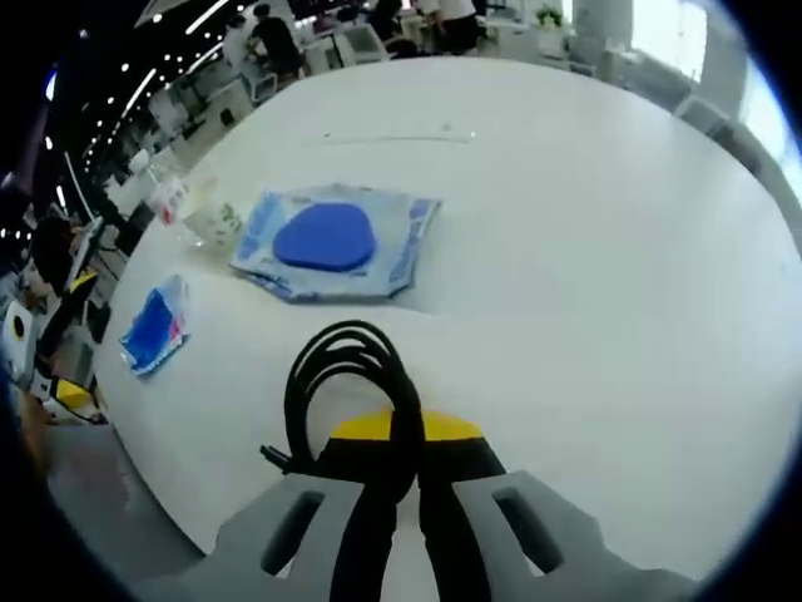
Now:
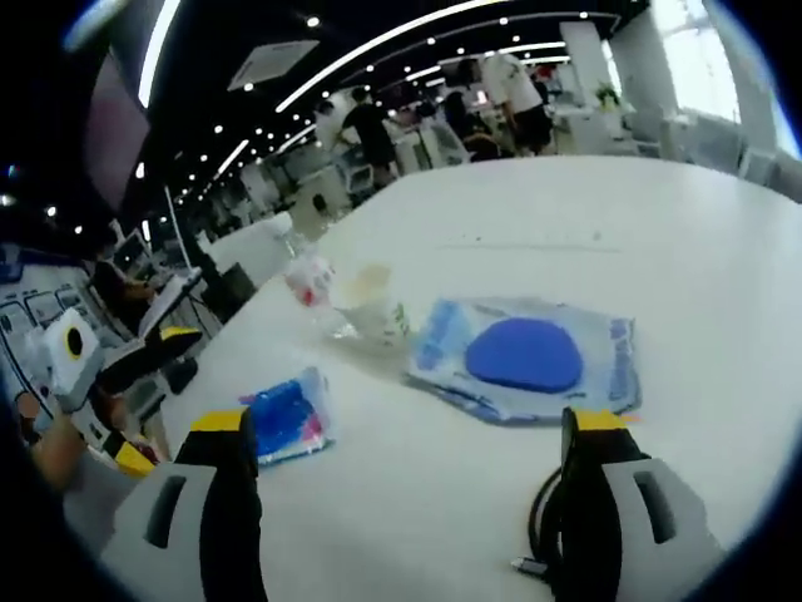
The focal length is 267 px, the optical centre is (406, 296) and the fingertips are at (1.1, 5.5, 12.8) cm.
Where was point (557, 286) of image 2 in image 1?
[388, 174]
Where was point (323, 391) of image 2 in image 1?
[183, 296]
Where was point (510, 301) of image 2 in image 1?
[324, 189]
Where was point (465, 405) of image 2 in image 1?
[267, 287]
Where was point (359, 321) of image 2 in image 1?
[196, 227]
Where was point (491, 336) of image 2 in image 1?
[296, 222]
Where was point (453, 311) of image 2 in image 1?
[274, 204]
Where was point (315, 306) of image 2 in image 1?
[174, 223]
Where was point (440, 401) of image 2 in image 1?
[255, 287]
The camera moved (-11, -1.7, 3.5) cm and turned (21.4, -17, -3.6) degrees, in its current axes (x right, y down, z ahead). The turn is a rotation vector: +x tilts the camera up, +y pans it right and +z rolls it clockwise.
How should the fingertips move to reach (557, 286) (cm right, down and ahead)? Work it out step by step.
Same point in image 1: (388, 174)
Lens distortion: too large to triangulate
Estimated depth: about 27.7 cm
Right of the camera: about 17.6 cm
Down from the camera: about -1.1 cm
Offset = (right, down, depth) - fingertips = (17.6, -1.1, 27.7) - (1.1, 5.5, 12.8) = (16.5, -6.6, 14.9) cm
Would the fingertips close on that exact spot? no
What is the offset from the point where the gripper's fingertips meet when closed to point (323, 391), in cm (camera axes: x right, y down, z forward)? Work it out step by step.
Same point in image 1: (183, 296)
Lens distortion: too large to triangulate
Estimated depth: about 28.0 cm
Right of the camera: about -9.4 cm
Down from the camera: about 11.0 cm
Offset = (right, down, depth) - fingertips = (-9.4, 11.0, 28.0) - (1.1, 5.5, 12.8) = (-10.5, 5.5, 15.2) cm
Would the fingertips close on that exact spot? no
